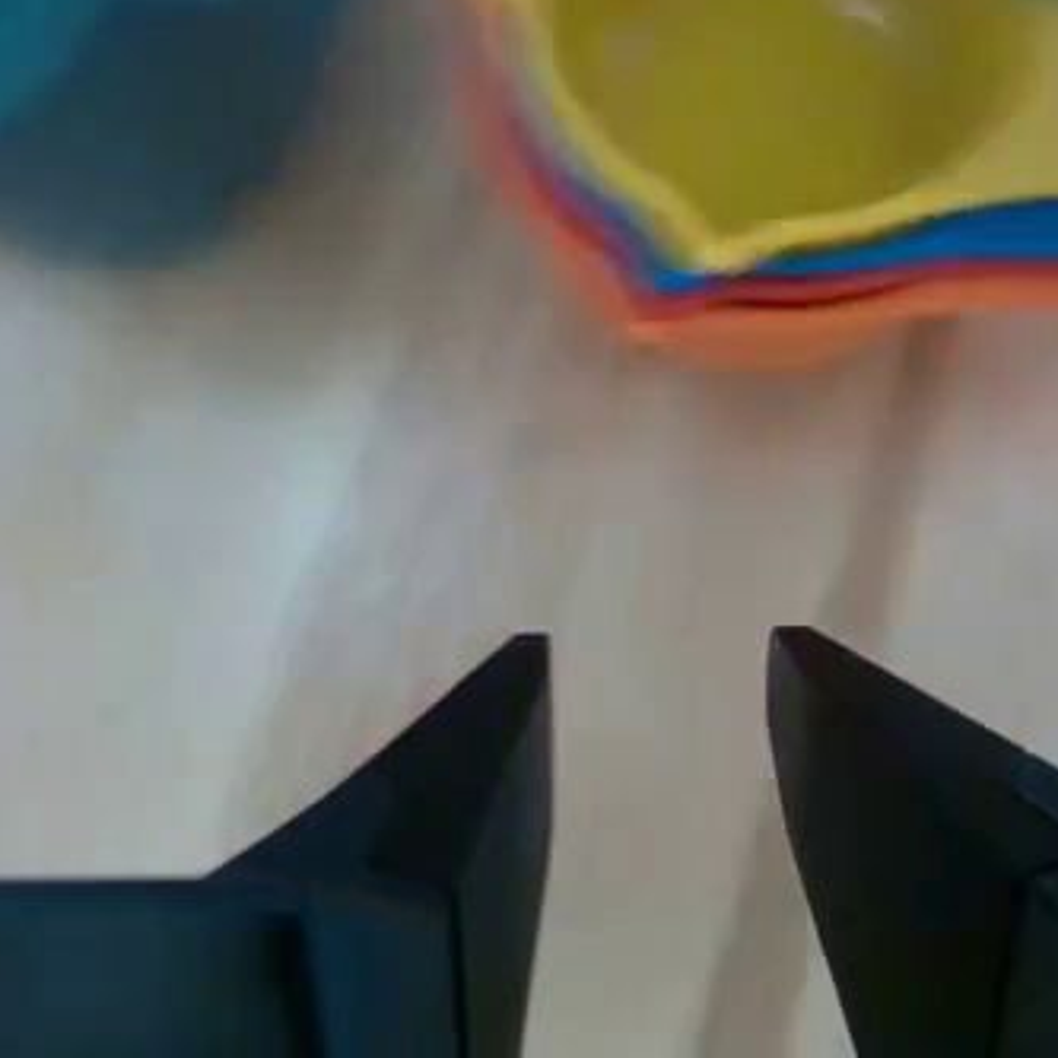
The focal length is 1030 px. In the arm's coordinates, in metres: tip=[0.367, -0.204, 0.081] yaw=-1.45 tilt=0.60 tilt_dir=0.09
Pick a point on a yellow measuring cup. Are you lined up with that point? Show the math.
Yellow measuring cup: pixel (802, 90)
Going straight down, the gripper lands at: (613, 711)
Offset right in the picture ≈ 0.027 m
Offset up in the picture ≈ 0.088 m
Picture right, in the arm's axes = (cos(yaw), sin(yaw)) = (cos(-1.45), sin(-1.45)) = (0.121, -0.993)
Picture up, in the arm's axes = (-sin(yaw), cos(yaw)) = (0.993, 0.121)
Move = offset right × picture right + offset up × picture up = 0.027 × (0.121, -0.993) + 0.088 × (0.993, 0.121) = (0.091, -0.016) m
Target = tip + move = (0.367, -0.204) + (0.091, -0.016) = (0.458, -0.220) m
Length of the move = √(0.091² + (-0.016)²) = 0.092 m
Lined up (within 0.02 m)? 0.092 ≥ 0.02, so no
